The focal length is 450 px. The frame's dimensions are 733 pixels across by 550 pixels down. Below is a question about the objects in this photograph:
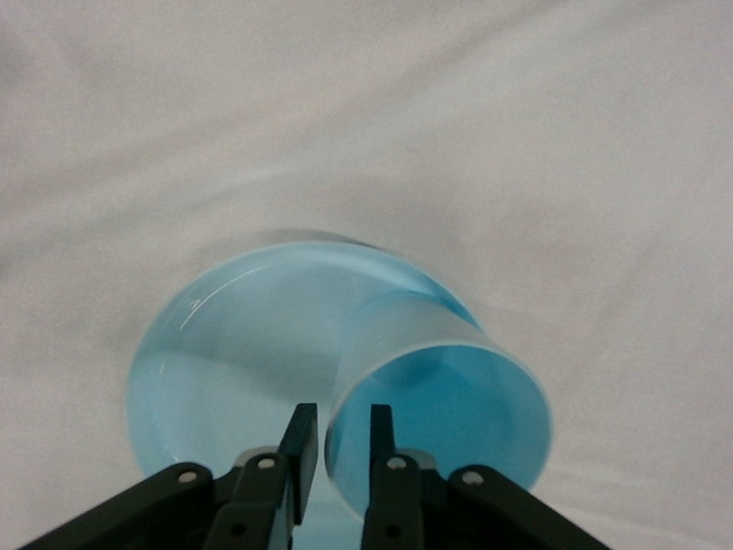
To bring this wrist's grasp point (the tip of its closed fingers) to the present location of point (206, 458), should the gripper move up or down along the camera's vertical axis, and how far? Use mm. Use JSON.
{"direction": "down", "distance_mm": 33}

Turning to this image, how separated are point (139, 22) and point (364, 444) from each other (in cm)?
18.9

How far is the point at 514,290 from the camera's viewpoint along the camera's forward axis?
0.734ft

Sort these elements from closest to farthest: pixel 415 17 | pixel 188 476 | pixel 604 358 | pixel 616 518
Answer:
pixel 188 476 → pixel 415 17 → pixel 604 358 → pixel 616 518

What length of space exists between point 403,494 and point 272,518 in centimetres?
3.1

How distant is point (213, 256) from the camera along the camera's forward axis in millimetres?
208

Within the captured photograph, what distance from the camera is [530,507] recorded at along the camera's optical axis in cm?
10.0

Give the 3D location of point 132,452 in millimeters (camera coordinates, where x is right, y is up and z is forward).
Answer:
(-128, -93, 237)

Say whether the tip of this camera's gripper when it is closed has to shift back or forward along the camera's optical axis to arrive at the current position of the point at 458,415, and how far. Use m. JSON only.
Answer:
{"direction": "forward", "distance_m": 0.033}

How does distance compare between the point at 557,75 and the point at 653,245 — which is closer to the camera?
the point at 557,75

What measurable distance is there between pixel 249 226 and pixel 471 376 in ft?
0.41

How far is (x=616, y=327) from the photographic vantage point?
23.4 centimetres

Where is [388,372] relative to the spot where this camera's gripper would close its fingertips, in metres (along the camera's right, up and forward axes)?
(0.020, 0.014, 0.065)

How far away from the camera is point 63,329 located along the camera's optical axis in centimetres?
21.4

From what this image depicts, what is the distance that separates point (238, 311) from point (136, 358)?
0.06 metres

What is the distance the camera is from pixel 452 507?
10.7cm

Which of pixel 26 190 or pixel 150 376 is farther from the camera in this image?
pixel 150 376

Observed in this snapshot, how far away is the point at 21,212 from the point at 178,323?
83 millimetres

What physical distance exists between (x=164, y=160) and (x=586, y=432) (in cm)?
26.4

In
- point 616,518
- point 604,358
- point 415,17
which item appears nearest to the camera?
point 415,17

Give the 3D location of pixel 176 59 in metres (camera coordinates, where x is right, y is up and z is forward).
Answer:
(-0.080, 0.092, 0.183)

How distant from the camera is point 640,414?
252 mm

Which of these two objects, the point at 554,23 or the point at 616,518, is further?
the point at 616,518

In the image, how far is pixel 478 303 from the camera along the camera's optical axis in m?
0.22

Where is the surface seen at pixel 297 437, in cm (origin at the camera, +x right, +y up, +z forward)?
(-2.2, -4.8, 13.6)

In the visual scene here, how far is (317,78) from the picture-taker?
18.8 cm

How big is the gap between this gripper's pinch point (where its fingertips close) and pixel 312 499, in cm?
10.6
